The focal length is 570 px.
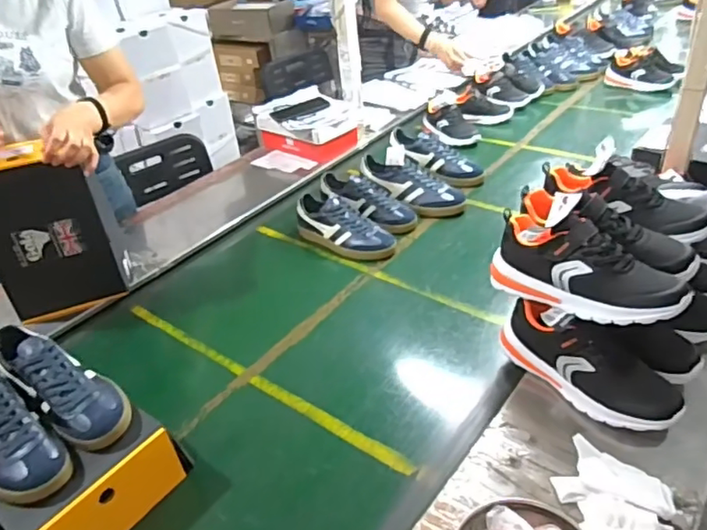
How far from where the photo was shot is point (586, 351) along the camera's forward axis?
2.672 feet

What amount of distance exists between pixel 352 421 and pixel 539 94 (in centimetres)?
153.4

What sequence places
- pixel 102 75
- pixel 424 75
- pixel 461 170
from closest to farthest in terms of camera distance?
pixel 102 75, pixel 461 170, pixel 424 75

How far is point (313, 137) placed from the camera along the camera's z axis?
5.234 ft

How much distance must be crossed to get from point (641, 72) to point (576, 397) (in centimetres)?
161.4

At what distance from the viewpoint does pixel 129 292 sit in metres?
1.203

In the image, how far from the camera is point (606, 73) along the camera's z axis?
2107mm

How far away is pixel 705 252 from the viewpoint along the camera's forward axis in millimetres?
1067

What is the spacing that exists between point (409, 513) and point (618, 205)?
1.881 feet

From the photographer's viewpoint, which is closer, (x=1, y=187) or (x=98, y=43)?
(x=1, y=187)

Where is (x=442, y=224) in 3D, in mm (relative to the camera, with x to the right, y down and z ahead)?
(210, -97, 1352)

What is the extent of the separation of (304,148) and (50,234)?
2.535 ft

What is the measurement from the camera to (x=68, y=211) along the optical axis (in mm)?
1063

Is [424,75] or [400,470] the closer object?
[400,470]

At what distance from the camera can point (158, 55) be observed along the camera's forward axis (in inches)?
67.23

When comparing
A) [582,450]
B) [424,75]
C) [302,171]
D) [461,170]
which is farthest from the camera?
[424,75]

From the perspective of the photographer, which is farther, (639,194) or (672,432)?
(639,194)

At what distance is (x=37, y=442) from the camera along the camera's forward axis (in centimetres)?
71.7

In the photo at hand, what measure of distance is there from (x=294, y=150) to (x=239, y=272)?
499 mm

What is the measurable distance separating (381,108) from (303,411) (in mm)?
1345

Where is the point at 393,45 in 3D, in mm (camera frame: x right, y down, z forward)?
(153, -842, 2195)

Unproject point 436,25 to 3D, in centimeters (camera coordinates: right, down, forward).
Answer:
(37.6, -109.0, 260.0)

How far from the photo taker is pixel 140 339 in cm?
122.7
